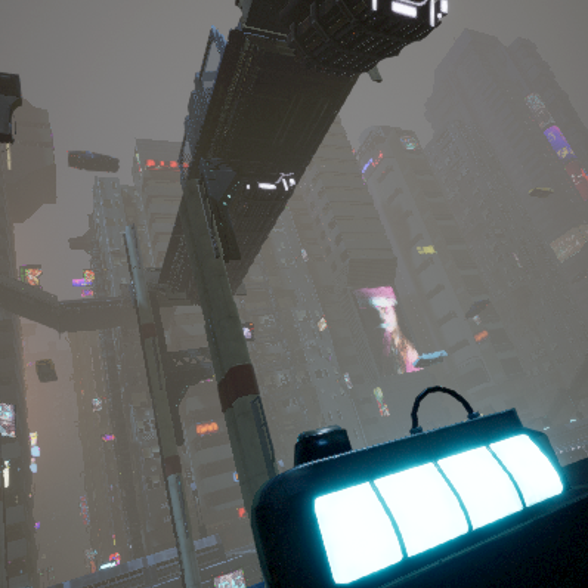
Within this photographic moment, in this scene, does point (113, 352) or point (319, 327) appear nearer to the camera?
point (113, 352)

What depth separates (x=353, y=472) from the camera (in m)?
1.59

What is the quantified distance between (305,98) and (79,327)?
1636 inches

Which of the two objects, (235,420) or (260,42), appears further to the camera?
(260,42)

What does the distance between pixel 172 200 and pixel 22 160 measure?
69.6 feet

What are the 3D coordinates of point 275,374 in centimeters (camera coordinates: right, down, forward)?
(-236, 1079, 6227)

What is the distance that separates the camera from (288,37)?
635 inches

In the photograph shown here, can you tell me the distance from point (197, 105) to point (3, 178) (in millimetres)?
52166

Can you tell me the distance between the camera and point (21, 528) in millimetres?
44617

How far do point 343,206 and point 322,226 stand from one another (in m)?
4.66

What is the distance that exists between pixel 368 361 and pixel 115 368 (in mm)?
34222

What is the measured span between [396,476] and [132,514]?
179ft

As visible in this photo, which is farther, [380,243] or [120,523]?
[380,243]

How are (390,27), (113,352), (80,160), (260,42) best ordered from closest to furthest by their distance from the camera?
(390,27)
(260,42)
(80,160)
(113,352)

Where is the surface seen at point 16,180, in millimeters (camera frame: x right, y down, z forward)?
(-36998, -14961, 65275)

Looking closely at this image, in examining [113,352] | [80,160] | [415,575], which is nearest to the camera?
[415,575]

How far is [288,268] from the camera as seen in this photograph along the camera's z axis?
7138 cm

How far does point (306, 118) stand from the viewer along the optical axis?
2076cm

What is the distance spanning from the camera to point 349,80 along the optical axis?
64.1 feet

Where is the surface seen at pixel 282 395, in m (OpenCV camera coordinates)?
(-1.37, 13.33, 61.21)

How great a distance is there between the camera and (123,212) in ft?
209

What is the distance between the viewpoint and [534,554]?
1.69 meters

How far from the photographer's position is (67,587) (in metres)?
34.3
